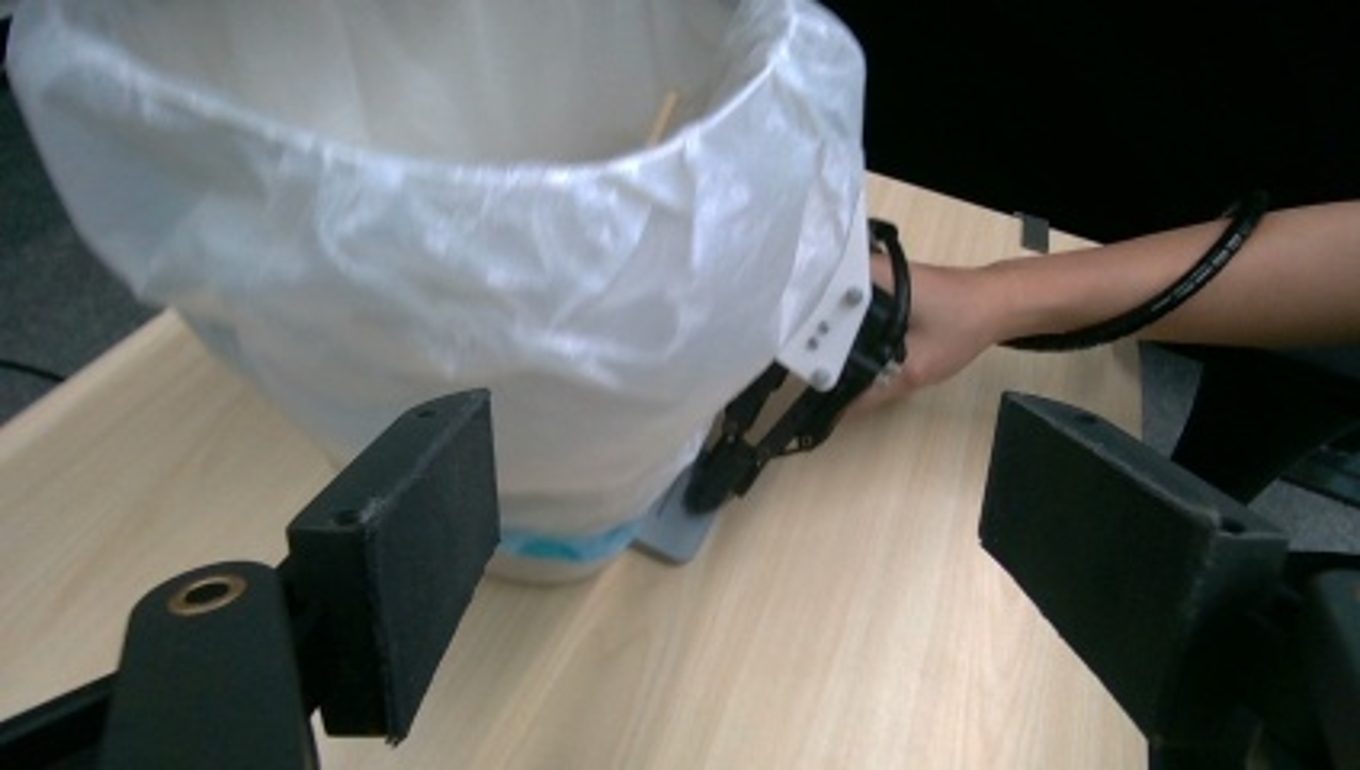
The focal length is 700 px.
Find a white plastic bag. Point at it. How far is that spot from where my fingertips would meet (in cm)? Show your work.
Where the fingertips would meet: at (739, 431), depth ≈ 11.4 cm
White plastic bag: at (360, 174), depth ≈ 15.4 cm
Ahead = object depth − fingertip depth = 15.4 − 11.4 = 4.0 cm
Right of the fingertips ≈ -8.0 cm
Down from the fingertips ≈ -5.4 cm
Total distance = √(ahead² + right² + down²) = √(4.0² + (-8.0)² + (-5.4)²) = 10.4 cm
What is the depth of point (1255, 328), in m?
0.369
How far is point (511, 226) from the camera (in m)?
0.152
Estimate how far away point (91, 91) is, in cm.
17.3
